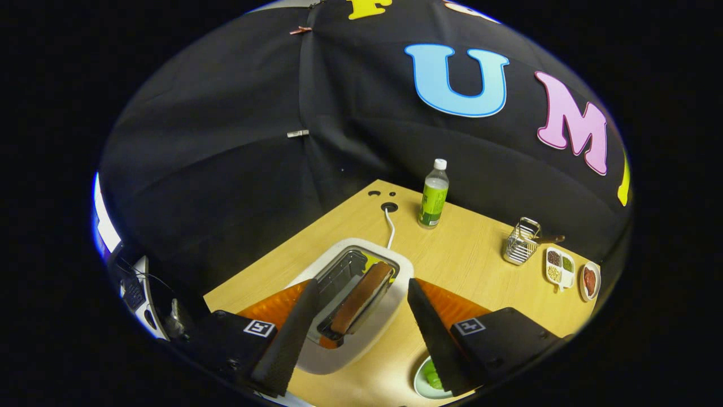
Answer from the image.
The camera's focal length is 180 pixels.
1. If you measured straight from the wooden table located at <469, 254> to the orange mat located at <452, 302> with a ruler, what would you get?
The distance of the wooden table located at <469, 254> from the orange mat located at <452, 302> is about 15.7 inches.
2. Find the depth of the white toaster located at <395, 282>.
Measured from the camera, the white toaster located at <395, 282> is 7.9 inches away.
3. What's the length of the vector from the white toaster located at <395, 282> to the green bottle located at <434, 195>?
As the crow flies, the white toaster located at <395, 282> to the green bottle located at <434, 195> is 12.7 inches.
